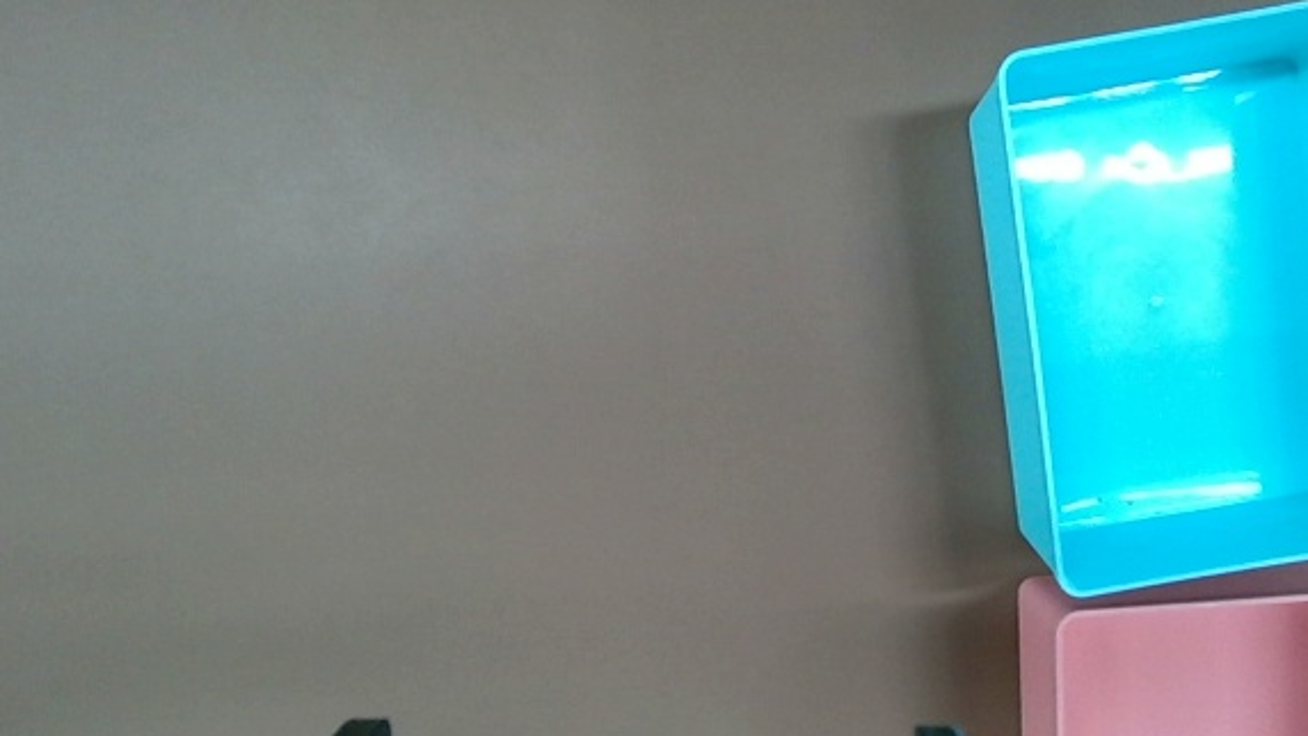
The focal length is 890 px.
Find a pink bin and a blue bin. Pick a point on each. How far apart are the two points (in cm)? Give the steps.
Pink bin: pixel (1245, 734), depth: about 63.5 cm
Blue bin: pixel (1208, 193), depth: about 59.1 cm
Offset across the image: about 38.4 cm
Depth offset = 63.5 - 59.1 = 4.4 cm
Distance = sqrt(offset across the image^2 + depth offset^2) = sqrt(38.4^2 + 4.4^2) = 38.7 cm
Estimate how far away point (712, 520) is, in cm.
62.4
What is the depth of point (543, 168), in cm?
59.6
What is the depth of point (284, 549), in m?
0.630
